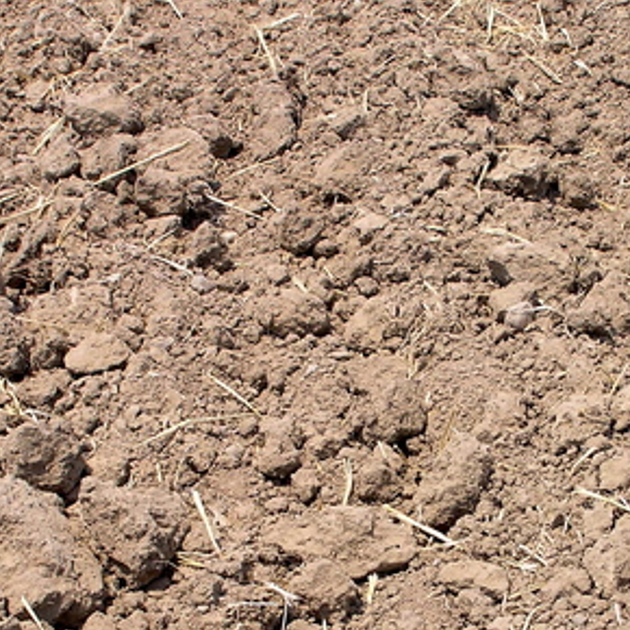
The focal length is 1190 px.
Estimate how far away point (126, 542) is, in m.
2.62
